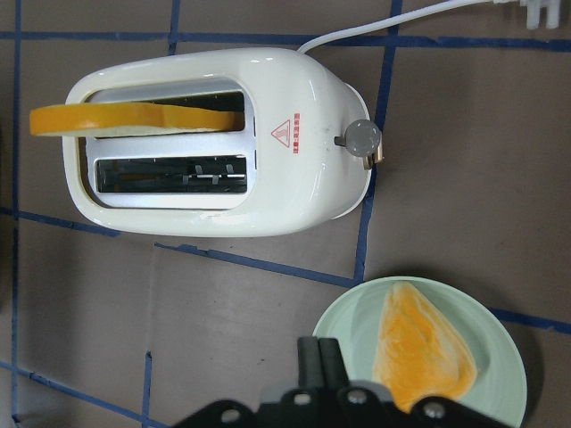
> At what distance from the camera does the point at (301, 133) appear?
26.0 cm.
> At what distance from the camera does the point at (38, 344) appear?
58.6 cm.
> At what distance from the camera does the point at (464, 185) appear?
37.9 cm.
> At what distance from the camera does the point at (350, 385) appear?
12.1 cm.
> At what distance from the camera does the point at (376, 83) appear?
39.6 cm.
